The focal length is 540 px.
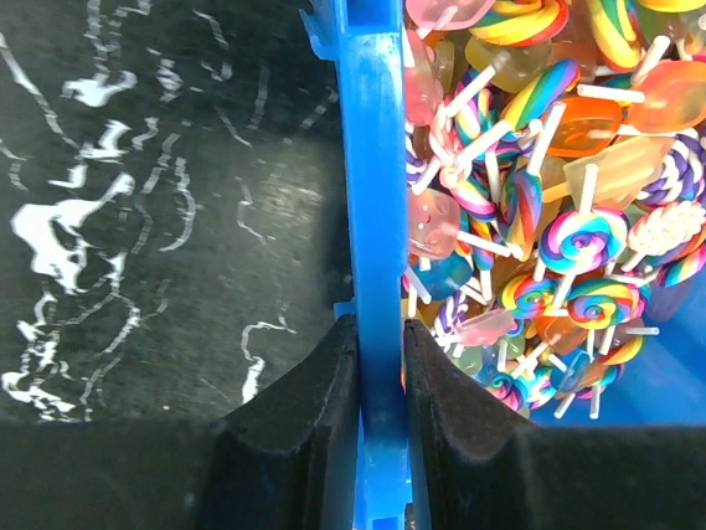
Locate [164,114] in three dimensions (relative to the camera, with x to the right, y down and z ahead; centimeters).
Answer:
(-6.7, -5.4, 19.7)

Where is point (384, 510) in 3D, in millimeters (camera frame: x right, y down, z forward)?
(8, 61, 133)

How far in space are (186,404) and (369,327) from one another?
0.594 ft

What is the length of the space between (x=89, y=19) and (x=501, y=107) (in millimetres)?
137

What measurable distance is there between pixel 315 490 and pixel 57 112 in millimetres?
183

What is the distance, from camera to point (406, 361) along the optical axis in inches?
4.52

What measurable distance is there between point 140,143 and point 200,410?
0.431ft

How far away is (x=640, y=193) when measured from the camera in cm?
16.6

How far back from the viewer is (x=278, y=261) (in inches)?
9.08

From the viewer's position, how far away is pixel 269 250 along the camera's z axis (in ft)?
0.747

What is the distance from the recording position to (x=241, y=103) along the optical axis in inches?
7.80

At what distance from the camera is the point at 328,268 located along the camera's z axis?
0.235 m

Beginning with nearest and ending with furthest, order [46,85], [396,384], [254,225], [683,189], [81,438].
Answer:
[81,438] → [396,384] → [683,189] → [46,85] → [254,225]

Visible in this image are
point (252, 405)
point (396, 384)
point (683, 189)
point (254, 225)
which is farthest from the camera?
point (254, 225)

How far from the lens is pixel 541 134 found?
150mm

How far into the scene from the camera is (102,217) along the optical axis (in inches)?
8.39

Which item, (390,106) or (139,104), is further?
(139,104)

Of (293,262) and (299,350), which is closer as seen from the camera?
(293,262)

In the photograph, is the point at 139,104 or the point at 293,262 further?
the point at 293,262

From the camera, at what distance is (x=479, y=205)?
0.542ft

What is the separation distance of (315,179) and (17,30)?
0.109 metres

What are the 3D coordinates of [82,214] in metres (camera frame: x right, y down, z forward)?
(-0.103, -0.019, 0.212)

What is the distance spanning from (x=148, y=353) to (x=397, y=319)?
17.1 centimetres
